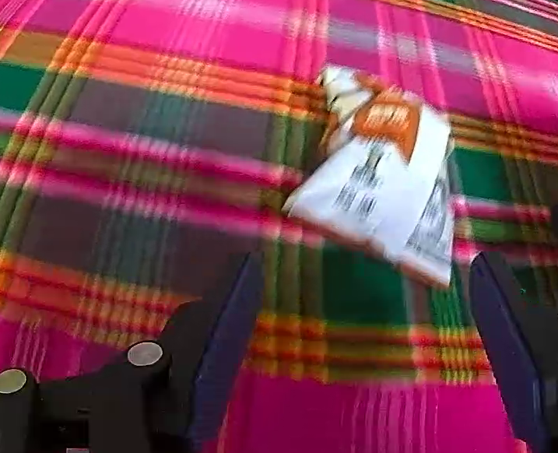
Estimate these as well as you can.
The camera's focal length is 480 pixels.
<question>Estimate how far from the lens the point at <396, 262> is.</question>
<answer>Approximately 19.8 centimeters</answer>
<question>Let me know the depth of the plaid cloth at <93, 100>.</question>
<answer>Approximately 23.4 centimeters</answer>
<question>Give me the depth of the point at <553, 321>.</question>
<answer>Approximately 8.2 centimeters</answer>
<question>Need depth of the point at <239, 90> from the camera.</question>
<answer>Approximately 25.5 centimeters</answer>
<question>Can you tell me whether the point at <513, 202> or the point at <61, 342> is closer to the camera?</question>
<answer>The point at <61, 342></answer>
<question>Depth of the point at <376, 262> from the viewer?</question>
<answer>Approximately 21.2 centimeters</answer>
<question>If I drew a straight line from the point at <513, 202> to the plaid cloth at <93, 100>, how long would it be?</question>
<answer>Approximately 23.5 centimeters</answer>
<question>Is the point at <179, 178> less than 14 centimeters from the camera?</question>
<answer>No</answer>
